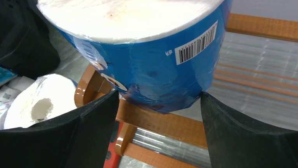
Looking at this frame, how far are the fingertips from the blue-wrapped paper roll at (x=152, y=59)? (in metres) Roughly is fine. 0.08 metres.
